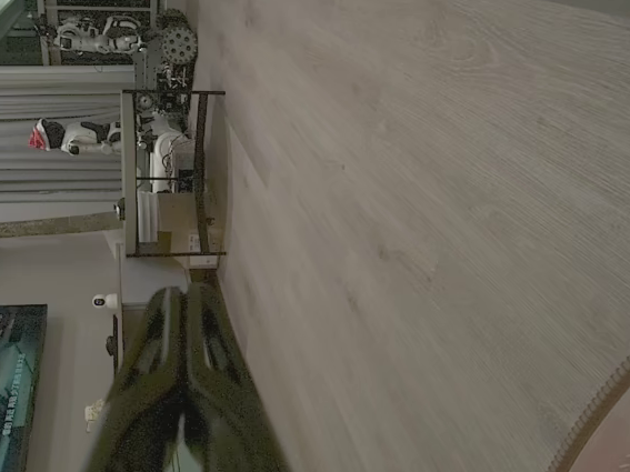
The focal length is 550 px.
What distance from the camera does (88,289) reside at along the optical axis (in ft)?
9.452

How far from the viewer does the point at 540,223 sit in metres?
0.722

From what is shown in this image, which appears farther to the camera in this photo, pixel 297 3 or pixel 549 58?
pixel 297 3

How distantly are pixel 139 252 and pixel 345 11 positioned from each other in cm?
159.2

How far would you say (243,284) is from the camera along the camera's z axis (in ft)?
7.353

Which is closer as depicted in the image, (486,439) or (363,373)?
(486,439)

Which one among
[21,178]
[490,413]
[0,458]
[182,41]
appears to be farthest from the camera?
[21,178]

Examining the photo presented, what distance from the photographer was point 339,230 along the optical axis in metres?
1.297

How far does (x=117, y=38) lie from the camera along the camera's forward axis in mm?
3086

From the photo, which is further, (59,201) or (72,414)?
(59,201)

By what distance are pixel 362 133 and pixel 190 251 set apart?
148.1cm

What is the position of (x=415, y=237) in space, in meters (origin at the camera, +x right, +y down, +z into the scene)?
(0.158, 0.002, 0.987)

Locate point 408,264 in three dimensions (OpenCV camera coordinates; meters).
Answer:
(0.151, 0.049, 1.015)

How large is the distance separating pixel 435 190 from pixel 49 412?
199.3cm

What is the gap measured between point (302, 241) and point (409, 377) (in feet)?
1.893

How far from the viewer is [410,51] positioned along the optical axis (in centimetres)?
96.5

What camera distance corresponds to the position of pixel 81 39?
3.059 meters

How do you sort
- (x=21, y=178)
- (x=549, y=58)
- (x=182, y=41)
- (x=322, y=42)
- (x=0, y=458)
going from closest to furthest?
(x=549, y=58) → (x=322, y=42) → (x=0, y=458) → (x=182, y=41) → (x=21, y=178)

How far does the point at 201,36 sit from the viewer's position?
9.708 ft

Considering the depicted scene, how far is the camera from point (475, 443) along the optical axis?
0.867 meters

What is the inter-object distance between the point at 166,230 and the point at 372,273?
1.538 metres

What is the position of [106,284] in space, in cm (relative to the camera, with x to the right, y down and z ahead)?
(-114.8, 28.3, 293.8)

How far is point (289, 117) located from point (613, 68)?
1061mm
